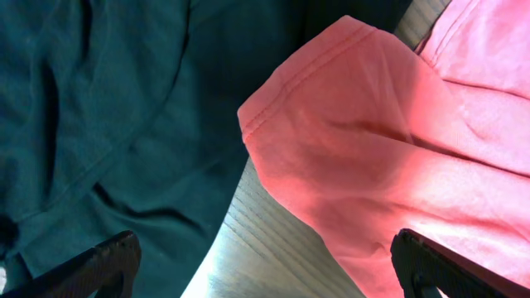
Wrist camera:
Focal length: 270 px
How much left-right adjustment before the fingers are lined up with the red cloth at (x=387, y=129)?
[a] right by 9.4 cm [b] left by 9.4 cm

[a] right by 9.4 cm

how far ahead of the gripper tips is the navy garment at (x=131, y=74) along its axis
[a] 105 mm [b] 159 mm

[a] 105 mm

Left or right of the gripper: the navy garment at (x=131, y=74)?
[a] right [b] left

[b] left

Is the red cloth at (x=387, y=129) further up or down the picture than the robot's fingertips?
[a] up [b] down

[a] up

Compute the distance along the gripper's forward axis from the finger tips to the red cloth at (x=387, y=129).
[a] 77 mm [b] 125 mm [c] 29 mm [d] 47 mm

[b] 125 mm

